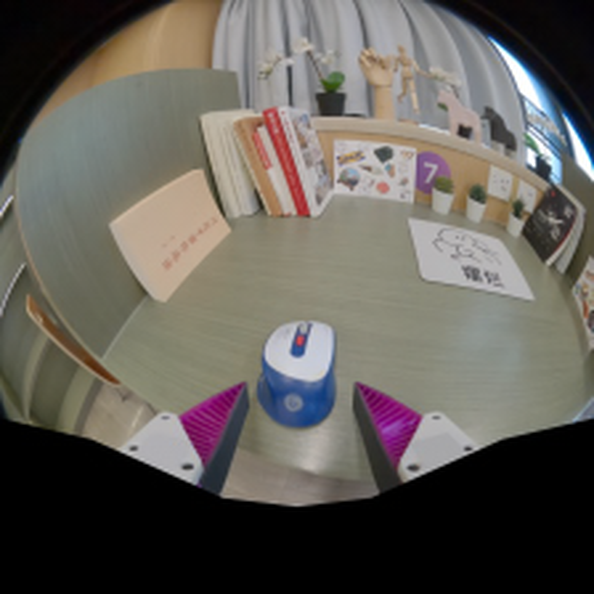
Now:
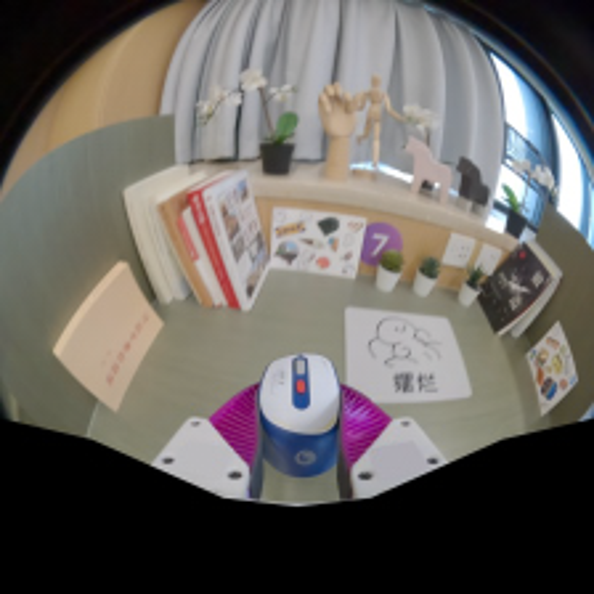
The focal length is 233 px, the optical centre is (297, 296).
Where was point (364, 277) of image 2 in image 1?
[421, 203]
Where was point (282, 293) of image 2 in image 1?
[347, 208]
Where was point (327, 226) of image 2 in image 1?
[383, 155]
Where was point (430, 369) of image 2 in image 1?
[494, 270]
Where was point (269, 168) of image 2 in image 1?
[325, 112]
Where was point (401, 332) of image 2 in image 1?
[462, 240]
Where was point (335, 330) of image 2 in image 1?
[401, 231]
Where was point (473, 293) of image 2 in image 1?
[519, 223]
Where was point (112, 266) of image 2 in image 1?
[186, 171]
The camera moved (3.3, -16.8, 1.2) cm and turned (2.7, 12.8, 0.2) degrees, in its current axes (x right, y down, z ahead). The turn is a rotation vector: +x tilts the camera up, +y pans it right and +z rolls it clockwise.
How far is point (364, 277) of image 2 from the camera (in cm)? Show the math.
In image 1: (421, 203)
Lens distortion: too large to triangulate
Depth ≈ 56.2 cm
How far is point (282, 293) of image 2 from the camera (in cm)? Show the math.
In image 1: (347, 208)
Lens distortion: too large to triangulate
Depth ≈ 50.0 cm
